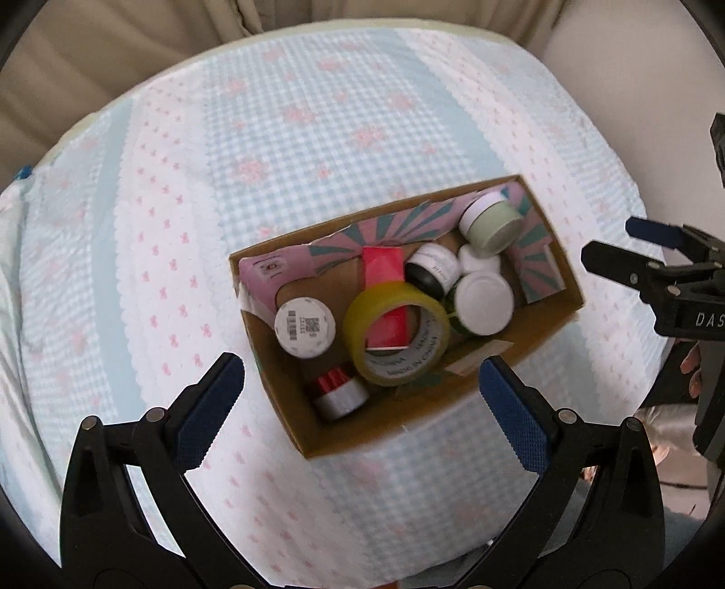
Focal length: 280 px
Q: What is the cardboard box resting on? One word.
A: Tablecloth
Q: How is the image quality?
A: The scene is evenly lit but looks slightly soft and grainy.
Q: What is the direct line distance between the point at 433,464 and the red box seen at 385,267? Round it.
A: 8 inches
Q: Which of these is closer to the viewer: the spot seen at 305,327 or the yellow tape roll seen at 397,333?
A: the spot seen at 305,327
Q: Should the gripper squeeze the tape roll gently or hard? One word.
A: Gently
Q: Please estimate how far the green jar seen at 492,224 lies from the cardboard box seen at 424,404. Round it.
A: 7 inches
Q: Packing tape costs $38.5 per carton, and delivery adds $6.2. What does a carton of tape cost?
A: $38.5 per carton
